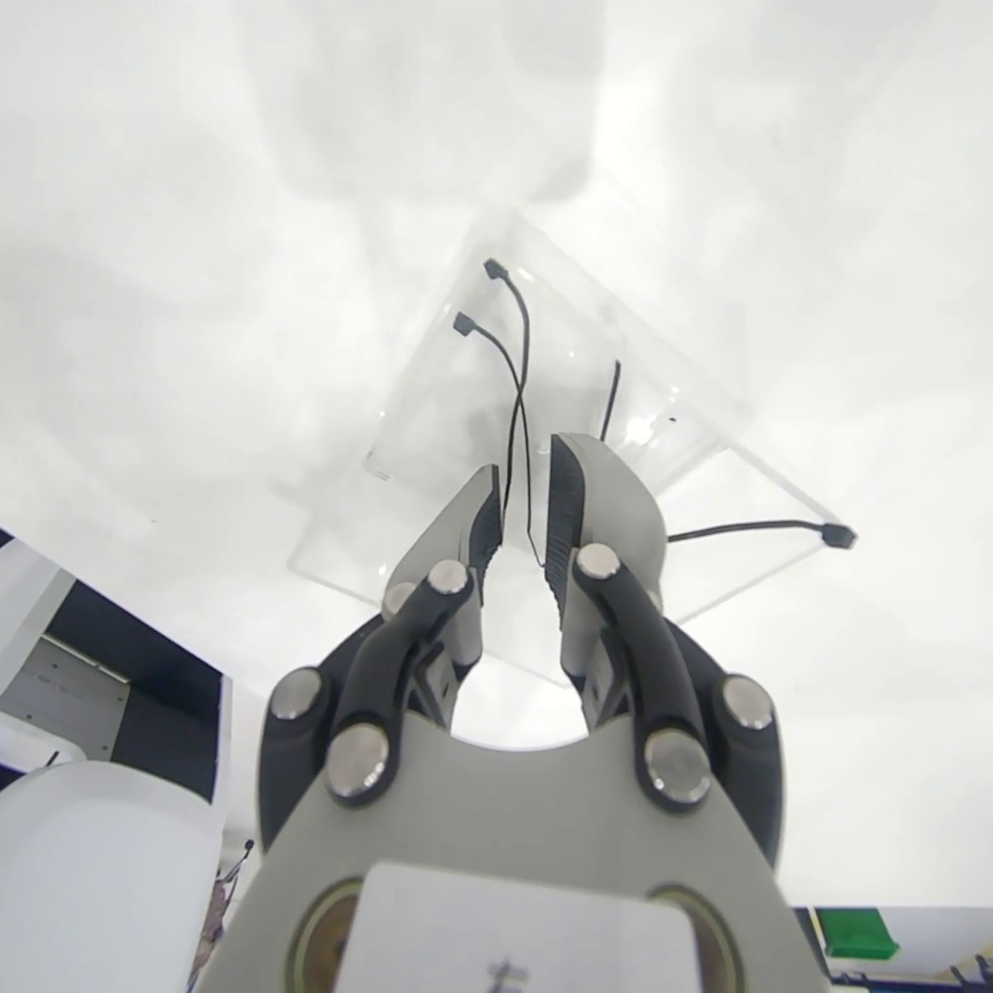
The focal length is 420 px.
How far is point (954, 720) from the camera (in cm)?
21.4
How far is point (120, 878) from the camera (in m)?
0.244
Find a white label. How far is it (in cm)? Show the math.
Position in the image: (428, 929)
Opposite edges: (353, 927), (691, 927)
Apparent span = 691 - 353 = 338 px
Real span ~ 3.4 cm
Distance = focal length * real span / apparent span = 420 * 3.4 / 338 = 4.2 cm
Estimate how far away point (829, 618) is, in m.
0.174
